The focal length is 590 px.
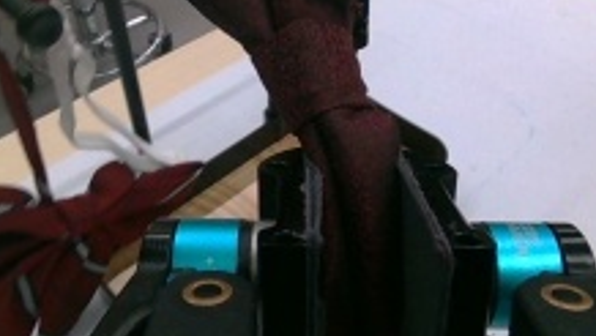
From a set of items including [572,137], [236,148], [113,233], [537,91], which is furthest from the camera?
[537,91]

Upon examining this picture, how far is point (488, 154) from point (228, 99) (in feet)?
0.599

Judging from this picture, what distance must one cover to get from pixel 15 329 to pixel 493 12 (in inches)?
17.25

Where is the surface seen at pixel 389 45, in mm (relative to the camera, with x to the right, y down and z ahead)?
(73, -97, 470)

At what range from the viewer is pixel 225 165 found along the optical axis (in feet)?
1.157

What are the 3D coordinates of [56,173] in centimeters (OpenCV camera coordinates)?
(-15.3, 0.3, 37.4)

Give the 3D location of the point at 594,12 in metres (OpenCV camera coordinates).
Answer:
(0.254, -0.134, 0.508)

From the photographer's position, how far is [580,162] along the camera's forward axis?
1.263 feet

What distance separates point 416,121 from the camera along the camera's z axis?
410 mm

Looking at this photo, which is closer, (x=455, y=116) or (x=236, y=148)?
(x=236, y=148)

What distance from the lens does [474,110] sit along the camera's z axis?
419 millimetres

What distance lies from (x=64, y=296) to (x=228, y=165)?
0.435 feet

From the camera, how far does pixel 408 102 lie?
42.4cm

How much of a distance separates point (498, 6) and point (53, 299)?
431mm

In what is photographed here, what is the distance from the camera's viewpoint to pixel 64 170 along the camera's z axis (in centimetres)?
37.5

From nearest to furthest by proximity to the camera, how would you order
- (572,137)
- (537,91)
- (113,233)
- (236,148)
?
(113,233) < (236,148) < (572,137) < (537,91)

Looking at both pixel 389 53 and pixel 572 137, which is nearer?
pixel 572 137

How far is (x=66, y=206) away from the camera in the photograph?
0.749ft

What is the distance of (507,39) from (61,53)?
0.379m

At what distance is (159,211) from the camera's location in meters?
0.284

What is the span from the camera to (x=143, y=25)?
1.457 metres

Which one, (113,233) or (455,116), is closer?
(113,233)

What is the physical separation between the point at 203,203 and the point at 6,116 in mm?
1209
